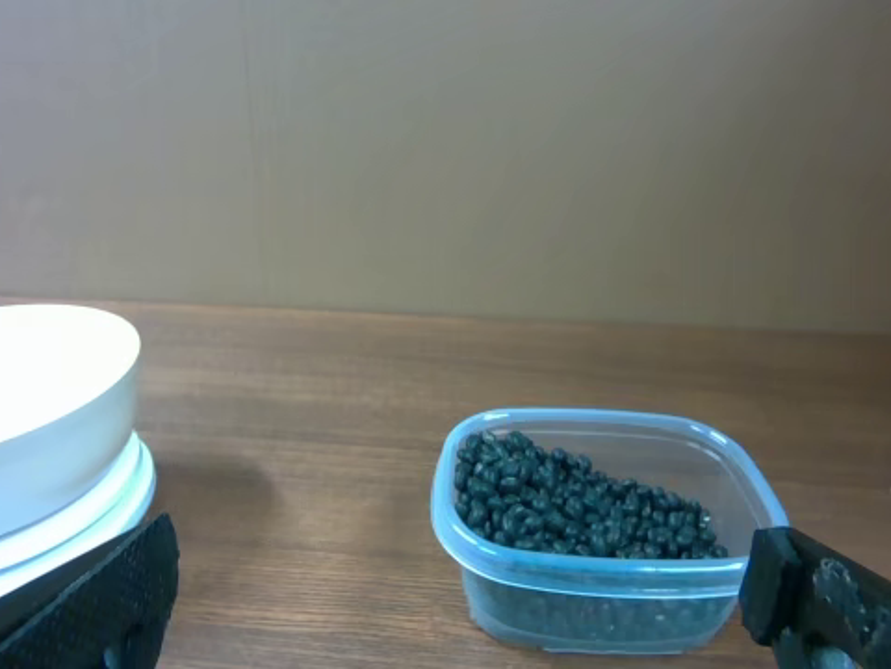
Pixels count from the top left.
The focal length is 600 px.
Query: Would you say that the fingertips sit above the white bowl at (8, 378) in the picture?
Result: No.
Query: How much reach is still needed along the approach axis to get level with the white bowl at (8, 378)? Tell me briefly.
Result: Estimated 25.5 cm.
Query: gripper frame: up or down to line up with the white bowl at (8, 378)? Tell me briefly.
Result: Go down.
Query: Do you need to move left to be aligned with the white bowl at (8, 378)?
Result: yes
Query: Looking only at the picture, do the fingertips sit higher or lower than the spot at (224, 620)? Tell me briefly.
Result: In the picture, the fingertips appear higher than the spot at (224, 620).
